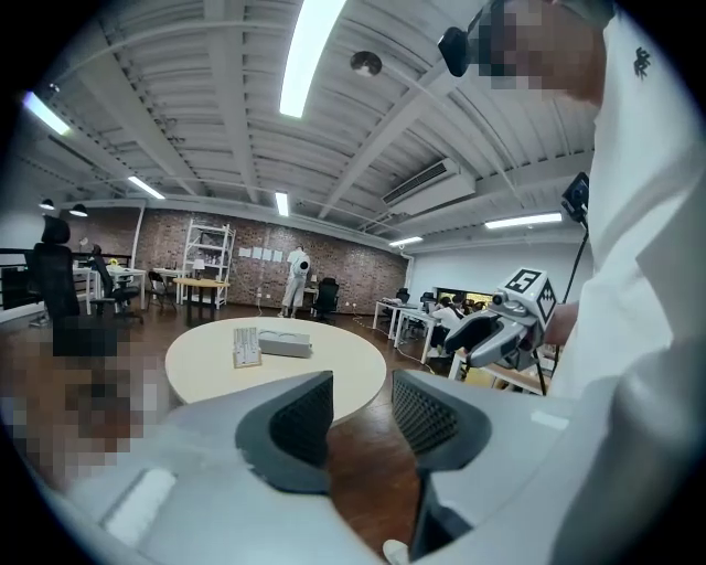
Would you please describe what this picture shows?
It is a wide-angle view past a gripper's dark jaws into an office-like room with a brick wall, where a person in white stands close by on the right holding another gripper device and others are in the background.
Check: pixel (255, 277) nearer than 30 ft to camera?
Yes.
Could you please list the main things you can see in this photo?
There are gripper jaws, a round table with a grey box-like object and a flat light-coloured item on it, office chairs, desks, a white shelf unit, ceiling lights and a few people.
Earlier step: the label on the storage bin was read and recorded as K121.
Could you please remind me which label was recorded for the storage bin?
The storage bin's label was recorded as K121.
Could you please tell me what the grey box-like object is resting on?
On the round table.
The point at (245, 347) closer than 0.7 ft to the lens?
No.
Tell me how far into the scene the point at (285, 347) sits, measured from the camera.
Along the camera's viewing axis, the point at (285, 347) is 2.0 ft out.
